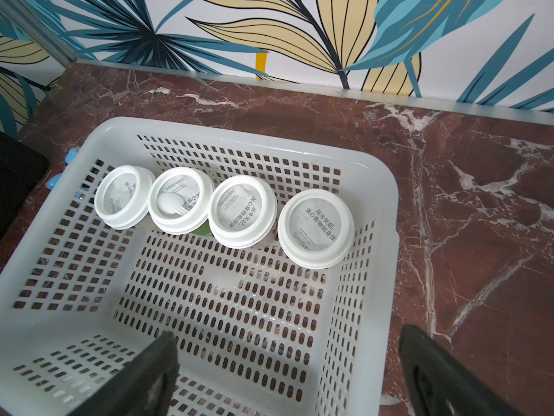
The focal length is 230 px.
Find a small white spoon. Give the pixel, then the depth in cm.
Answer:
[167,203], 25.9 cm

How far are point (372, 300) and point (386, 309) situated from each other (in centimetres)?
1.0

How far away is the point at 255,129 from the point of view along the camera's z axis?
37.3cm

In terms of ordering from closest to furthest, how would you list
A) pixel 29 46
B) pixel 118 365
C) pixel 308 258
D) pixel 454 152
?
pixel 308 258, pixel 118 365, pixel 454 152, pixel 29 46

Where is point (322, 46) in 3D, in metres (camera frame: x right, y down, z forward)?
(0.068, -0.223, 0.339)

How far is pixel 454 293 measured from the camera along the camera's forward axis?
0.243 m

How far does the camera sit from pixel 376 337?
157mm

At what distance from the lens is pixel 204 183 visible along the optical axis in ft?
0.840

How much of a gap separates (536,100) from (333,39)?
0.284 m

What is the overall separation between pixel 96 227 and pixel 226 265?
16.4cm

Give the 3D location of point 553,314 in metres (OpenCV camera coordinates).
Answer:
(0.274, 0.098, 0.219)

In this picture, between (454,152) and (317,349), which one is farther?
(454,152)

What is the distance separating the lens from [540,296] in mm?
225

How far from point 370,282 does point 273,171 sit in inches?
5.50

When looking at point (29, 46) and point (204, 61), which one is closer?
point (204, 61)

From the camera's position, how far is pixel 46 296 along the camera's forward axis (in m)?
0.269

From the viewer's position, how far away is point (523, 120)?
289mm

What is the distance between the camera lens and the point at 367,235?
0.670 ft
